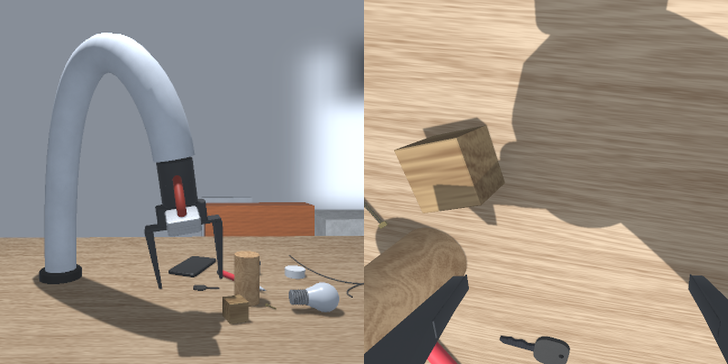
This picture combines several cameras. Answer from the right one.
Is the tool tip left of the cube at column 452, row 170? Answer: no
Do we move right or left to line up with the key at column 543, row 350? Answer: left
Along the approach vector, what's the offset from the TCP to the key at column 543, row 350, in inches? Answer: approx. 2.4 inches
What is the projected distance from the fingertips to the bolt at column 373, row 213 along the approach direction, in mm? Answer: approx. 61 millimetres
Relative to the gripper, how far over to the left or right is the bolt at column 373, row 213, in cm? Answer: left: 12.9 centimetres
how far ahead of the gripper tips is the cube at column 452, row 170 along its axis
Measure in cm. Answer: approx. 1.6 centimetres
